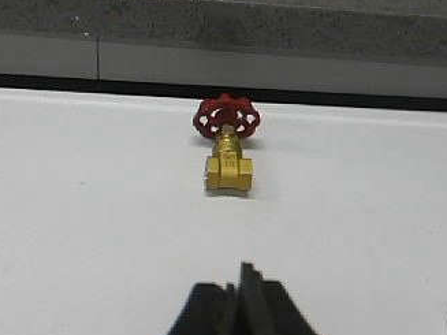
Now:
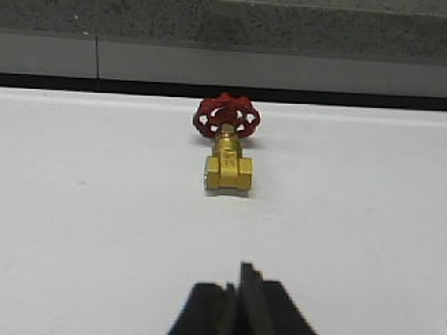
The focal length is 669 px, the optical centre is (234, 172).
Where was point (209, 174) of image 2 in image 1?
[209, 174]
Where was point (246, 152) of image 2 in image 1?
[246, 153]
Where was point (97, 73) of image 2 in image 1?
[98, 73]
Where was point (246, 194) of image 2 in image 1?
[246, 195]
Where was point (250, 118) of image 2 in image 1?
[250, 118]
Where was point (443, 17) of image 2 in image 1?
[443, 17]
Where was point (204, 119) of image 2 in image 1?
[204, 120]
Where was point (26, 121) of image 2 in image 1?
[27, 121]
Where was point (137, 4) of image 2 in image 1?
[137, 5]
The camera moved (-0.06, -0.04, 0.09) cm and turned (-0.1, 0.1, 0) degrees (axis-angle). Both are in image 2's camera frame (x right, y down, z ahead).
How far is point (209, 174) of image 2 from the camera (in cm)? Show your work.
Same point in image 1: (209, 174)
Lens distortion: small
Corrected for the turn = (209, 174) rotated by (0.1, -0.1, 0) degrees = (208, 173)
Parallax in x = 208 - 209 = -1 px, too small to triangulate
Depth by eye ≈ 48.1 cm
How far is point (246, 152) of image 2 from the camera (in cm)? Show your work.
Same point in image 1: (246, 153)
Lens distortion: small
Corrected for the turn = (246, 153) rotated by (0.1, -0.1, 0) degrees = (245, 152)
Parallax in x = 245 - 246 = -1 px, too small to triangulate
Depth by eye ≈ 53.6 cm
